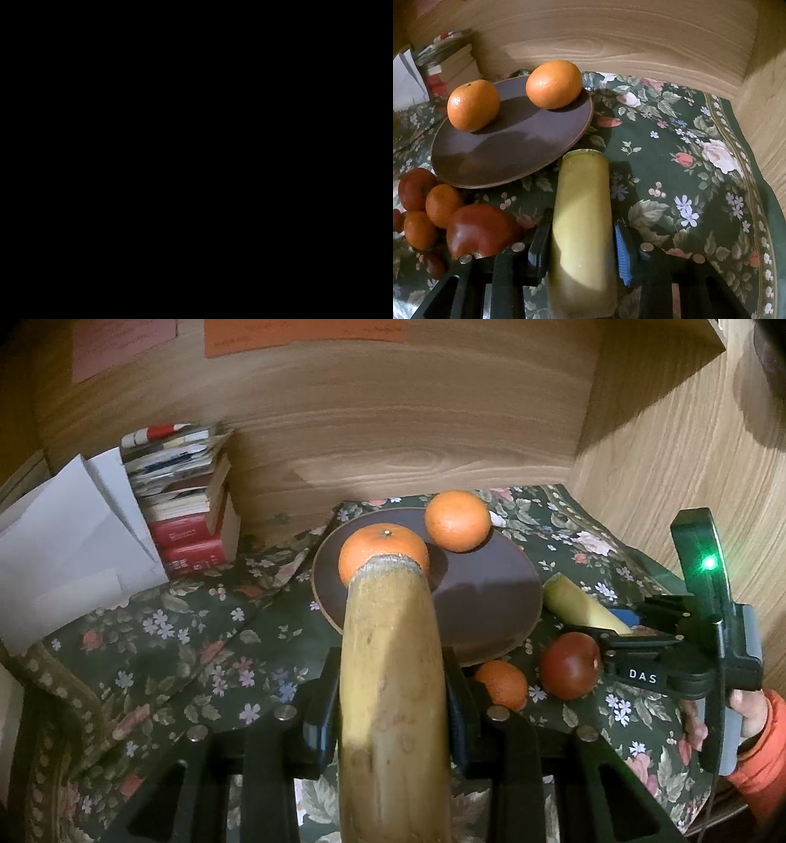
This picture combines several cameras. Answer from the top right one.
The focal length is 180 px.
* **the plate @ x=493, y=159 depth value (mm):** 149
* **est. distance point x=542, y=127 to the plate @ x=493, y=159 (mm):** 60
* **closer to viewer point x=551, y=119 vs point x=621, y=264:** point x=621, y=264
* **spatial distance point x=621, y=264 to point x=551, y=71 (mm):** 175
